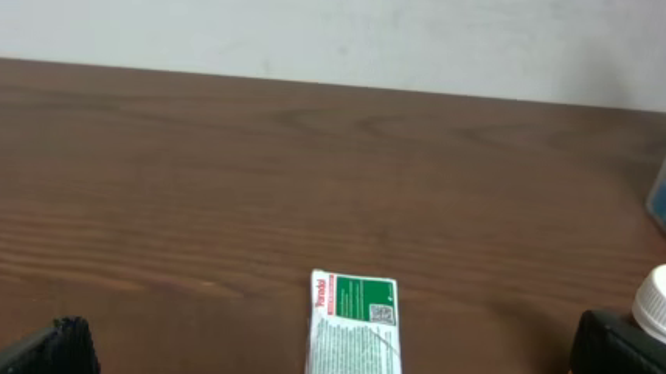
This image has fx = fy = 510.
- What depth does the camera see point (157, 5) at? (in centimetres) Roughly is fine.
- 57 centimetres
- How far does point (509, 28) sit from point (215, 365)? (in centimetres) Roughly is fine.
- 48 centimetres
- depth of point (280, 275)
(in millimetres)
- 345 millimetres
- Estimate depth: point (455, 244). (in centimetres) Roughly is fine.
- 39 centimetres
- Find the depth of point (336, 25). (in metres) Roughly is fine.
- 0.57 metres
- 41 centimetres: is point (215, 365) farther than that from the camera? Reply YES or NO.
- NO
